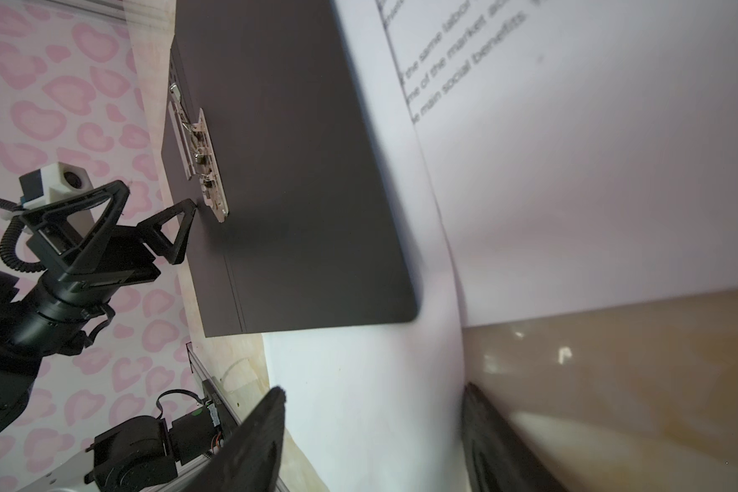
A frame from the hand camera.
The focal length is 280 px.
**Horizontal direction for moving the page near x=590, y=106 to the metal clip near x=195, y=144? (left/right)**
left

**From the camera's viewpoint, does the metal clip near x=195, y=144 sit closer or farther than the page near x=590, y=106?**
farther

